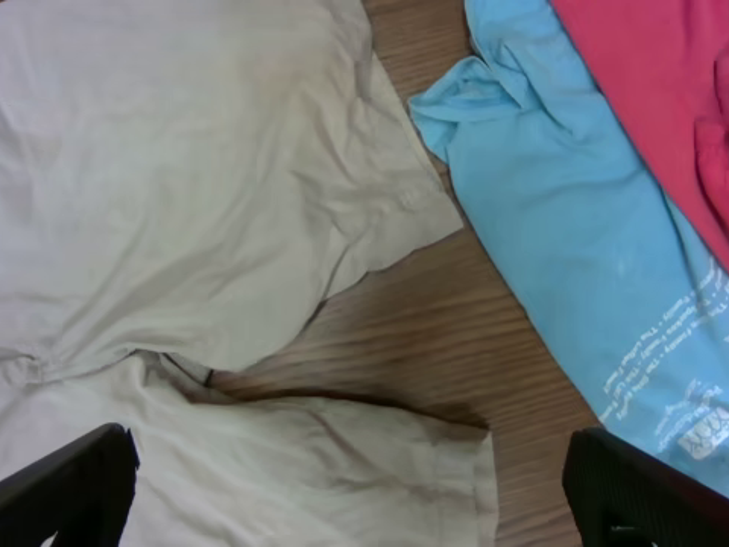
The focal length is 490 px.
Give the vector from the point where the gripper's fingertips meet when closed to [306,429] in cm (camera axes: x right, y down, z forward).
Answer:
(-3.9, 7.7, 25.5)

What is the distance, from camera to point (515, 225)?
0.34 meters

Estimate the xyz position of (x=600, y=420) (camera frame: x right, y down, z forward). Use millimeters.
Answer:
(163, 101, 343)

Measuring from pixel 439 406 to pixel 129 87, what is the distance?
31.3cm

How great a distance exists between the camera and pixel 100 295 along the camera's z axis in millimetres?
347

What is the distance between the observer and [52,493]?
68mm

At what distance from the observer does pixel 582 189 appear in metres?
0.33

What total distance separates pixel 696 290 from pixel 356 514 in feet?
0.91

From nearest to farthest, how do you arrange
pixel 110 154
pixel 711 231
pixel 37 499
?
pixel 37 499 < pixel 711 231 < pixel 110 154

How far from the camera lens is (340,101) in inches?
13.29

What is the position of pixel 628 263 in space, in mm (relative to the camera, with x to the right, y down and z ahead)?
(176, -7, 333)

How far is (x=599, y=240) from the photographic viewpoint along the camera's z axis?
1.094ft

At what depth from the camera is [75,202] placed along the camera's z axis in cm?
34.4

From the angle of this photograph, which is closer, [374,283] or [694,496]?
[694,496]

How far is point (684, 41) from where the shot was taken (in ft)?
1.04

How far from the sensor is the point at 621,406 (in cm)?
34.1

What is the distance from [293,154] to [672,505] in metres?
0.31

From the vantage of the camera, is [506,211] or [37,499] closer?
[37,499]

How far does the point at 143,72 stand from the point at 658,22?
1.125 ft

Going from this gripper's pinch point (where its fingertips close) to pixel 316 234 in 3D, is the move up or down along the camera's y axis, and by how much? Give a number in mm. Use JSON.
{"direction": "up", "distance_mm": 61}

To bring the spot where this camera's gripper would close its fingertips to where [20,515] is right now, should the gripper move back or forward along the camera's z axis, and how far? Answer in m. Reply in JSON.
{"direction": "back", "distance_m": 0.033}

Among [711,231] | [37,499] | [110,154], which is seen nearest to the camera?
[37,499]

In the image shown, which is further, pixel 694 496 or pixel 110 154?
pixel 110 154

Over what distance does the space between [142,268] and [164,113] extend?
0.11 m

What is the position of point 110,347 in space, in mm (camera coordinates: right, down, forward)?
(-184, 53, 349)

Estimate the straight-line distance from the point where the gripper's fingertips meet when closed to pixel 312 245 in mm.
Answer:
257

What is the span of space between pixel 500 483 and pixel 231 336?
0.712 ft
